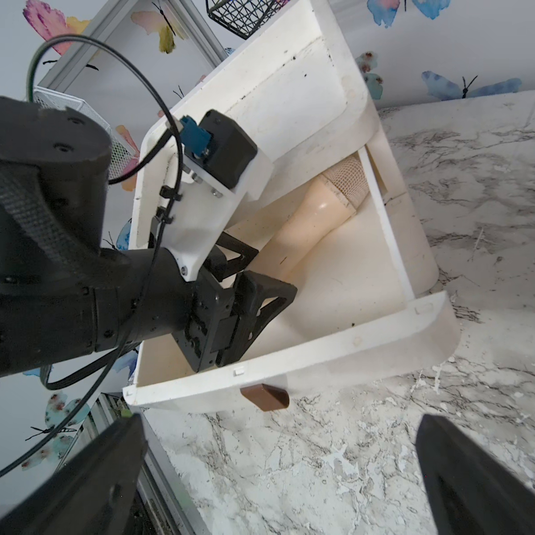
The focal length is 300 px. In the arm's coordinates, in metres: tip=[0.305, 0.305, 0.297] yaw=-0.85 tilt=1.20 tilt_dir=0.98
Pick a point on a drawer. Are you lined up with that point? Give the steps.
Drawer: at (351, 342)
Where the gripper would land if lowered vertically: (438, 490)
Offset right in the picture ≈ 0.010 m (measured in the arm's xy plane; from this camera angle, the point appears left of the landing spot)
Offset up in the picture ≈ 0.051 m
Picture right, in the arm's axes = (cos(yaw), sin(yaw)) = (cos(-0.85), sin(-0.85)) = (0.660, -0.751)
Picture up, in the arm's axes = (-sin(yaw), cos(yaw)) = (0.751, 0.660)
Move = offset right * picture right + offset up * picture up = 0.010 * (0.660, -0.751) + 0.051 * (0.751, 0.660) = (0.045, 0.026) m
Goal = tip + move = (0.305, 0.305) + (0.045, 0.026) = (0.350, 0.331) m
Length of the move = sqrt(0.045^2 + 0.026^2) = 0.052 m
Lined up (within 0.02 m)? 0.052 >= 0.02, so no
